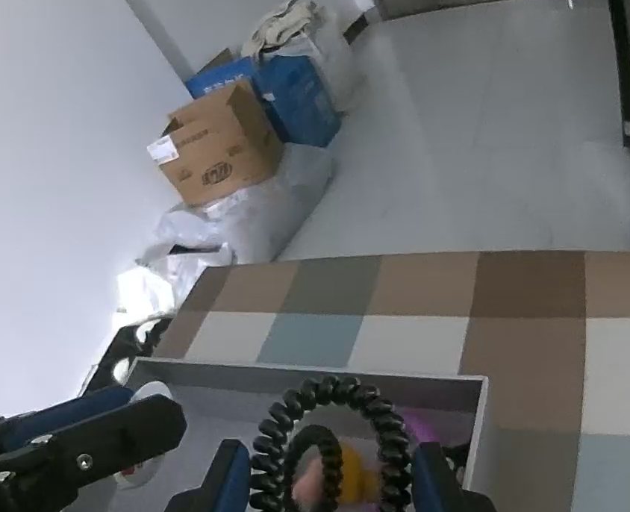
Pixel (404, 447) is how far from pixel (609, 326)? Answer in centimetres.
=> 14.2 centimetres
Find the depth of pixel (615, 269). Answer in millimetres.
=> 212 millimetres
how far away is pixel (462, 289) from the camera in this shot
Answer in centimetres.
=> 25.2 centimetres
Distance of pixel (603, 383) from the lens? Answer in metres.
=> 0.174 metres
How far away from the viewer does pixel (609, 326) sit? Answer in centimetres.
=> 19.2 centimetres
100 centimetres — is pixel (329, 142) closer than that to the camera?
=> No
